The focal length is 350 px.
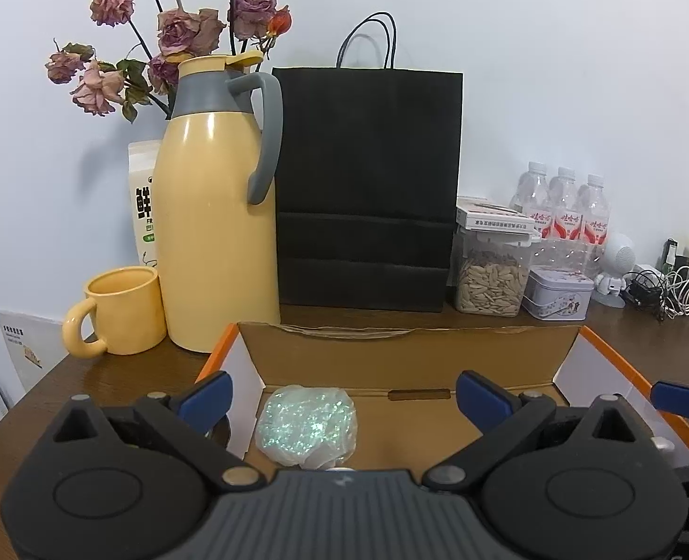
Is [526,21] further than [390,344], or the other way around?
[526,21]

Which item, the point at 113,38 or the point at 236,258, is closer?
the point at 236,258

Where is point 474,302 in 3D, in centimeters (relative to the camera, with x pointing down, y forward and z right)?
(3.0, 46.9, 18.1)

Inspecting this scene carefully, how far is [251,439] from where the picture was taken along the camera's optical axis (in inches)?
9.68

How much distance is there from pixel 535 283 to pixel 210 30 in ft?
1.79

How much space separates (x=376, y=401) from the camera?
29.6cm

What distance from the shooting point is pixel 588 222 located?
1.610 ft

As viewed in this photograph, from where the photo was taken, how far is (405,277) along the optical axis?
1.539ft

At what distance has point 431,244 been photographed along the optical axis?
1.485 ft

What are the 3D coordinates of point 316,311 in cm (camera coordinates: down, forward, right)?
(4.3, 47.8, -3.8)

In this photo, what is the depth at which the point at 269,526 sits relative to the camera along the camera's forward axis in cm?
4.5

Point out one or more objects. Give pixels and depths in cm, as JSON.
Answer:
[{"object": "yellow thermos jug", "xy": [215, 235], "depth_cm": 32.0}, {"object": "black paper bag", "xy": [366, 188], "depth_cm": 44.3}, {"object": "yellow mug", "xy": [121, 311], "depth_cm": 32.1}, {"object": "open cardboard box", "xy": [409, 335], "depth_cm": 28.4}, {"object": "seed jar", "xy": [491, 278], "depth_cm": 45.0}, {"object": "tin", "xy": [559, 292], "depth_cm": 44.5}]

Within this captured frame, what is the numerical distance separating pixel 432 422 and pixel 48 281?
88.9 centimetres

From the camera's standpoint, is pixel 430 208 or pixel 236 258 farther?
pixel 430 208

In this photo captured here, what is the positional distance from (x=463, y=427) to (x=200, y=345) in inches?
10.79

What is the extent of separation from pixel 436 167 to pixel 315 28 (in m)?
0.31

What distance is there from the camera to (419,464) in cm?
23.1

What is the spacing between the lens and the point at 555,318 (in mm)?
456
